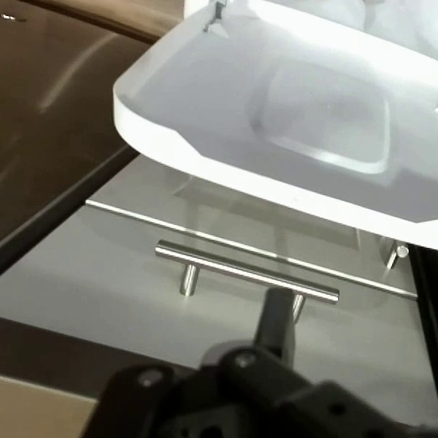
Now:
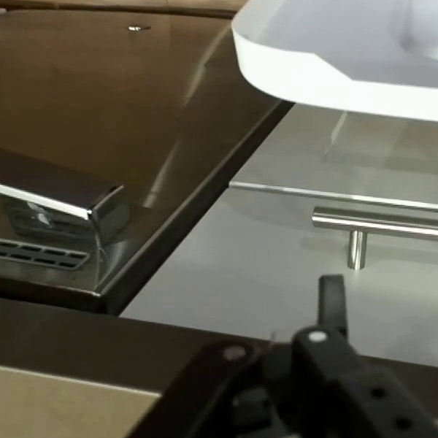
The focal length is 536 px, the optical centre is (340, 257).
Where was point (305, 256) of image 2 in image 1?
[144, 278]
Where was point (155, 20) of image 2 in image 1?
[32, 12]
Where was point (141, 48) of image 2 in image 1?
[10, 40]
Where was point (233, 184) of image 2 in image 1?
[88, 202]
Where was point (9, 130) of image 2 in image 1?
out of view
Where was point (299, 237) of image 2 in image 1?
[143, 261]
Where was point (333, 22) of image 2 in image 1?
[201, 95]
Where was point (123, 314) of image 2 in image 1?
out of view
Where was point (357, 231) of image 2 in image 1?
[192, 265]
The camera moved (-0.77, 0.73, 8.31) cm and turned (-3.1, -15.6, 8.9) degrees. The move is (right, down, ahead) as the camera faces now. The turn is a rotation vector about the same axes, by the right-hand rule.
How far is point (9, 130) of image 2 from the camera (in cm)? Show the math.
Same point in image 1: out of view, so can't triangulate
Depth: about 47.5 cm
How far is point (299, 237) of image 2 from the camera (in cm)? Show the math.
Same point in image 1: (143, 261)
Lens distortion: small
Without the rotation = (143, 261) rotated by (3.1, 15.6, -8.9) degrees = (297, 250)
Disparity in y = 250 - 237 = 13 px
Pixels from centre = 250 - 257 = -7 px
Depth = (focal length * move down - pixels from centre * move ahead) / disparity = (536 * 0.73 - (-7) * 8.31) / 13 = (391.28 - (-58.17)) / 13 = 449.45 / 13 = 34.6 cm
